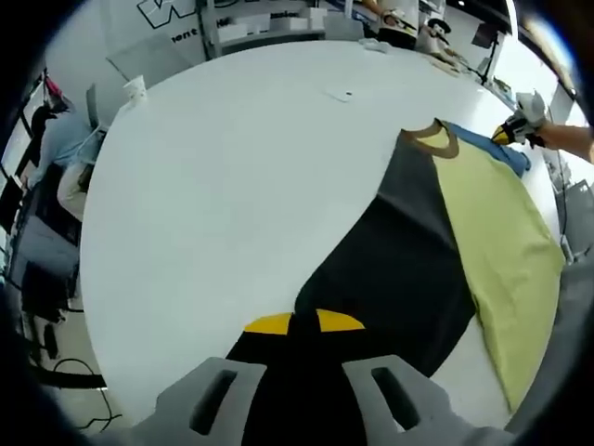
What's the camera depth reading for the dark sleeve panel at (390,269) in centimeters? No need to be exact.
approx. 13cm

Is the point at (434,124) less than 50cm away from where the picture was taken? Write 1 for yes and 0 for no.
1

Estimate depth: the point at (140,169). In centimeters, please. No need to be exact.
approx. 20cm

